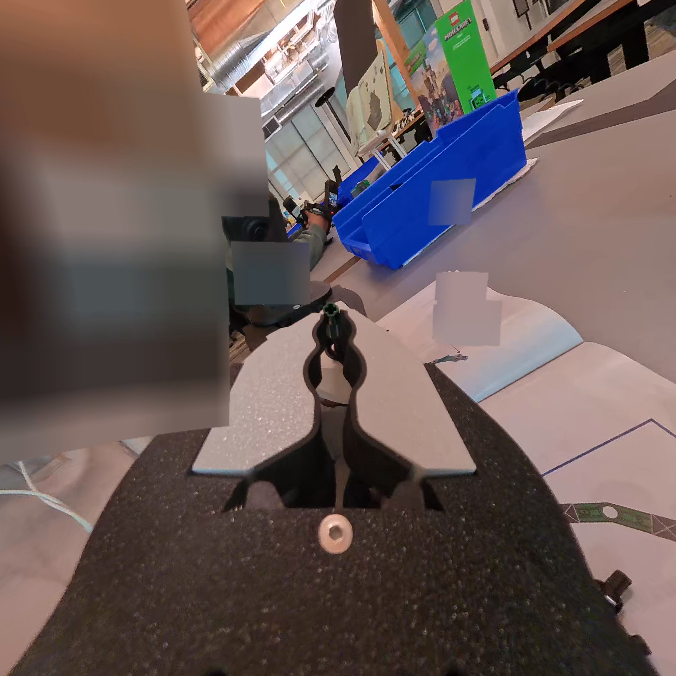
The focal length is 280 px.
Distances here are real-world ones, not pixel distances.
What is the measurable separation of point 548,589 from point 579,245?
0.990ft

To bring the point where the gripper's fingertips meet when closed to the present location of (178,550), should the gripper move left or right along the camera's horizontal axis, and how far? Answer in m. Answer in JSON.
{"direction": "left", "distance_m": 0.025}

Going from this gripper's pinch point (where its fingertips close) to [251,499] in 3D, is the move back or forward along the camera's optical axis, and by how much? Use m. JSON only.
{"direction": "back", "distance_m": 0.086}

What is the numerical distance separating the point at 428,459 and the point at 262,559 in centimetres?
3.9

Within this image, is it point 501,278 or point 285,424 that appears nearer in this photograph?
point 285,424

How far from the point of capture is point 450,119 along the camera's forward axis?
77.0 cm

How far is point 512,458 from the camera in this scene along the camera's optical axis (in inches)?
2.59

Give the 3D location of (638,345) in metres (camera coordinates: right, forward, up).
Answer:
(0.173, 0.164, -0.004)

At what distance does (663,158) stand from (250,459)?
42.9cm

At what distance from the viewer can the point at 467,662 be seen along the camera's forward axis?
0.122 feet

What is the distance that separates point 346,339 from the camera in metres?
0.12

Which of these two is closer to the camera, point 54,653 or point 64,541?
point 54,653

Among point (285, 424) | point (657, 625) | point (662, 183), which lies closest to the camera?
point (285, 424)

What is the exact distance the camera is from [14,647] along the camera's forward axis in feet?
0.45

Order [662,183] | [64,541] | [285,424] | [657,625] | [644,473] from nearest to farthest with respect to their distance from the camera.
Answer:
[285,424], [657,625], [644,473], [64,541], [662,183]

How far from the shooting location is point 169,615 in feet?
0.13

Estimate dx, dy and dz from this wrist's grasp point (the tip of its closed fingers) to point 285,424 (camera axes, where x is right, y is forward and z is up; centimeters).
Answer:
(-1.2, -7.0, -3.3)

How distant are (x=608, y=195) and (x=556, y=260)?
97 millimetres

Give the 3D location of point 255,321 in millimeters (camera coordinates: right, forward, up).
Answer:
(-64, 219, 12)

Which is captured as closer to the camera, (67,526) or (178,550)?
(178,550)

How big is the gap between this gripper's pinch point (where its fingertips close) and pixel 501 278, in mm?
225

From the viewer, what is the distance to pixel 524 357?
19.7 centimetres

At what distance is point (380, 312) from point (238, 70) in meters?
5.03

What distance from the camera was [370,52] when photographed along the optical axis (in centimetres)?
86.5

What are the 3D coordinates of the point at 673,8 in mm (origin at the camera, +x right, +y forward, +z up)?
(1829, 1548, 1796)

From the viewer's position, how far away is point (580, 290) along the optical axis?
0.22 metres

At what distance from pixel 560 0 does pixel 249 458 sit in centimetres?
365.7
